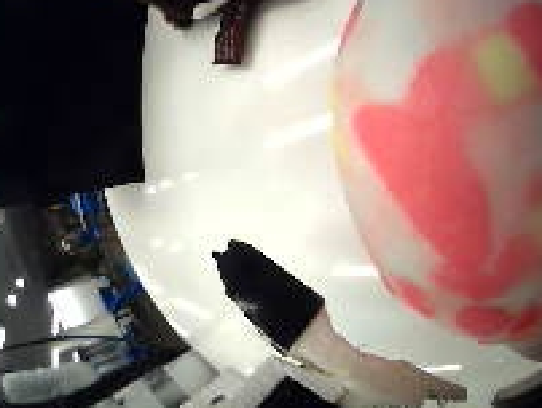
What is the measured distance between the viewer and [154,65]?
17.6 cm

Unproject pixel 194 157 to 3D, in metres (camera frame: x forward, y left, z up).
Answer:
(0.164, 0.067, 0.039)

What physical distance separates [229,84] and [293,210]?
0.313 ft

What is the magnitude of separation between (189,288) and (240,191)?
0.172 m

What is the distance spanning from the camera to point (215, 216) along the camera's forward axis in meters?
0.165

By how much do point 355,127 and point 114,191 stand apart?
0.506m

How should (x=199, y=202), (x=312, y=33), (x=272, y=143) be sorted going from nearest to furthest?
(x=312, y=33) → (x=272, y=143) → (x=199, y=202)

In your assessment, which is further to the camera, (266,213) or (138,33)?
(138,33)

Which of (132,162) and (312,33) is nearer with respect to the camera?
(312,33)

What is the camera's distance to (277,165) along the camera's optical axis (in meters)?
0.116

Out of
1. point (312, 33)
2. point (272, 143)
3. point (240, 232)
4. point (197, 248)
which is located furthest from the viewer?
point (197, 248)

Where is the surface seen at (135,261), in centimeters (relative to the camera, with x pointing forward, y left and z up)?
(38.1, 28.6, -13.6)

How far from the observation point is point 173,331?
9.859 feet

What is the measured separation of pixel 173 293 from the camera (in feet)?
0.929

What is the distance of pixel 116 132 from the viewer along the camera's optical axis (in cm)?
19.7

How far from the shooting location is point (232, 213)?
0.152m

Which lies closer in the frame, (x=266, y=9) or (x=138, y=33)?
(x=266, y=9)

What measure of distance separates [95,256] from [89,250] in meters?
0.254

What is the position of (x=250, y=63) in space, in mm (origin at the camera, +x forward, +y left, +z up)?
(106, 12, 88)

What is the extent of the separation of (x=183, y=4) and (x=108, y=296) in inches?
229.77

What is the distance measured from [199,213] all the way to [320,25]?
0.170 m

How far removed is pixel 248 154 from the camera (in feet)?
0.418

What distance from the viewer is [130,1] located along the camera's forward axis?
0.456 feet
